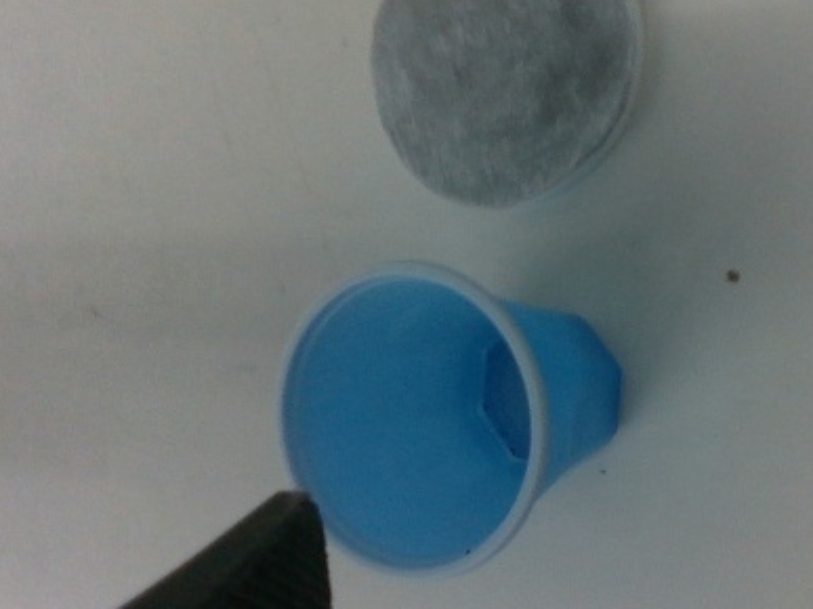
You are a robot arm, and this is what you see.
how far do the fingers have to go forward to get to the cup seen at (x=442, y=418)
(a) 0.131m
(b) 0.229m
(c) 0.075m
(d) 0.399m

a

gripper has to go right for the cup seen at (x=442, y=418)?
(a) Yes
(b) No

b

